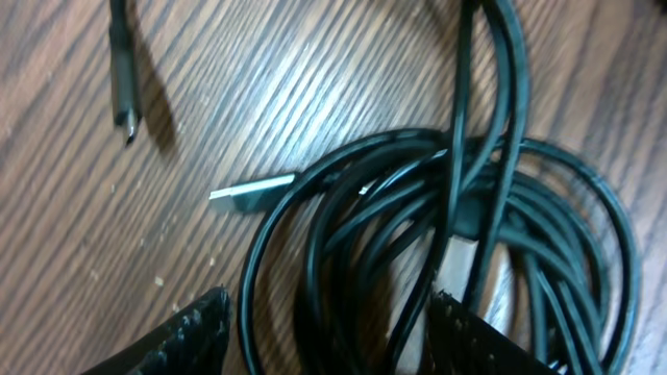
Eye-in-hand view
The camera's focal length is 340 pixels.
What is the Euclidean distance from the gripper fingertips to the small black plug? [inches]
4.0
